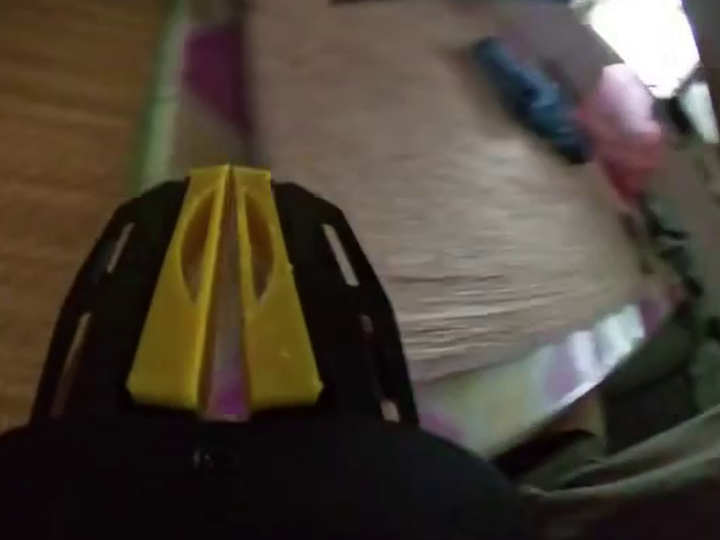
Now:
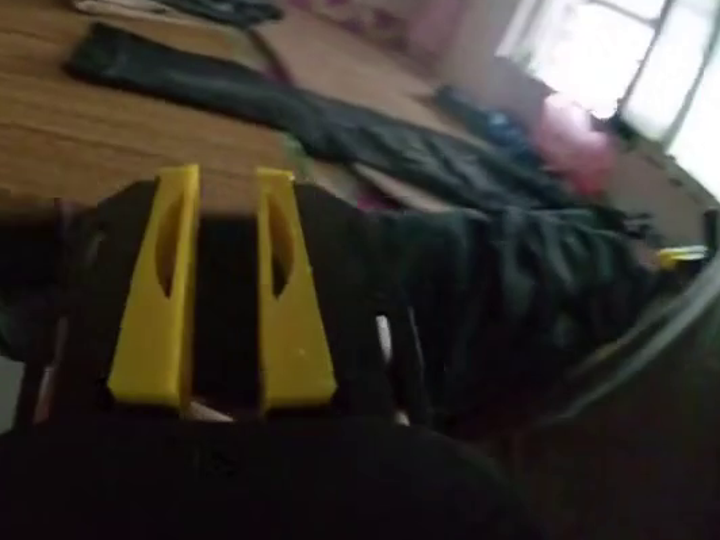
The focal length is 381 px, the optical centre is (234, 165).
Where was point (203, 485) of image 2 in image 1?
on the gripper
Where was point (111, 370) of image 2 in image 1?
on the gripper
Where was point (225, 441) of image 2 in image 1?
on the gripper
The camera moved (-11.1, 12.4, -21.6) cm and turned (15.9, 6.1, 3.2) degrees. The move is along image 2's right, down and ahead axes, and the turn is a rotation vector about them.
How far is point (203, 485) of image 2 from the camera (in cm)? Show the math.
In image 1: it moves with the camera, so can't triangulate
Depth by eye ~ 4.2 cm
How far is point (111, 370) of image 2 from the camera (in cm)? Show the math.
In image 1: it moves with the camera, so can't triangulate
Depth by eye ~ 6.3 cm
